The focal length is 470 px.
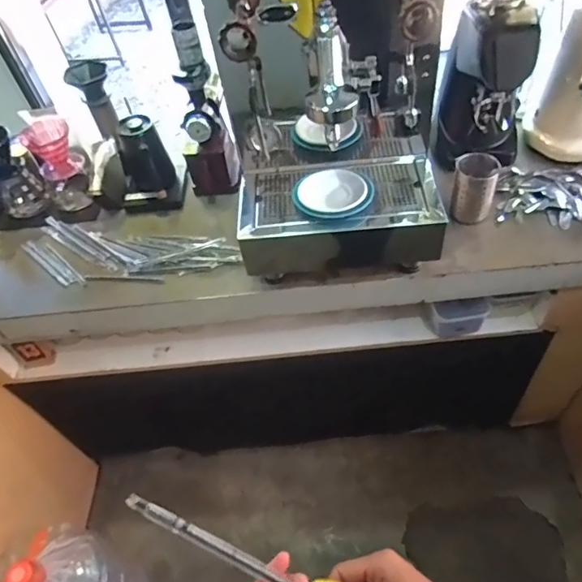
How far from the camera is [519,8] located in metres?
1.04

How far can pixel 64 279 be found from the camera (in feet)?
3.79

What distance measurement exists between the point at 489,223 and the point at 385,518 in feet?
3.43

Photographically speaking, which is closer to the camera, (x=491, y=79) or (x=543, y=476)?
(x=491, y=79)

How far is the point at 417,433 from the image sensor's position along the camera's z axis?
5.842 ft

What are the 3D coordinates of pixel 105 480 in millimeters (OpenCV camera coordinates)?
(-671, 696, 1704)

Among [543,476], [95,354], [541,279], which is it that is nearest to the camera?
[541,279]

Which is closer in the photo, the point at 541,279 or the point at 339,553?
the point at 541,279

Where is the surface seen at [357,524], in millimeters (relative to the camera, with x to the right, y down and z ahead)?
(228, 796, 1527)

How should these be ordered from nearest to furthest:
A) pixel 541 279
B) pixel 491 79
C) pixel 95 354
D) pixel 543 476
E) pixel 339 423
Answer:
pixel 541 279
pixel 491 79
pixel 95 354
pixel 543 476
pixel 339 423

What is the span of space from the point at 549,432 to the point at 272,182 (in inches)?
55.17

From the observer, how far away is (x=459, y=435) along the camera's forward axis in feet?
5.70

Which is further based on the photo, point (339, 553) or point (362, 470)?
point (362, 470)

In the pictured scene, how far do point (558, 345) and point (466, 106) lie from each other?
2.278ft

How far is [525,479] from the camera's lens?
1.59 m

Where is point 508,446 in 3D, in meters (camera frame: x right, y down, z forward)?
(0.811, 0.580, 1.665)

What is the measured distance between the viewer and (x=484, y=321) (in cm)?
118.9

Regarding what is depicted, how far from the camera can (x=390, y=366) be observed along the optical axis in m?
1.82

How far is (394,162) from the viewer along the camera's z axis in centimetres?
103.8

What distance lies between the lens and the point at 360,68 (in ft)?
3.06

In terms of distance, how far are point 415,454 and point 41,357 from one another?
128.7cm

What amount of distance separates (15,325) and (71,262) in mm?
192

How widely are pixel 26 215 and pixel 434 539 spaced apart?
1532 millimetres
